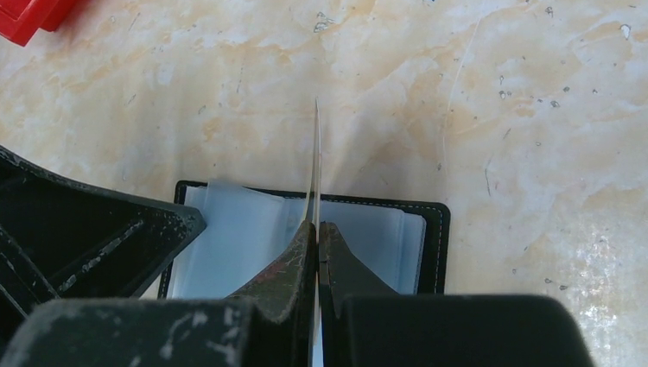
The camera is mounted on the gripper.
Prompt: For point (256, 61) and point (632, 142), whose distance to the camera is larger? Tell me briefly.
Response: Between point (256, 61) and point (632, 142), the more distant from the lens is point (256, 61).

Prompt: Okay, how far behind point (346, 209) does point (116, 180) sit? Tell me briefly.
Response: In this image, point (116, 180) is behind point (346, 209) by roughly 6.4 centimeters.

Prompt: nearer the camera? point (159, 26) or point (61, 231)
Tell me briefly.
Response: The nearer to the camera, of point (159, 26) and point (61, 231), is point (61, 231).

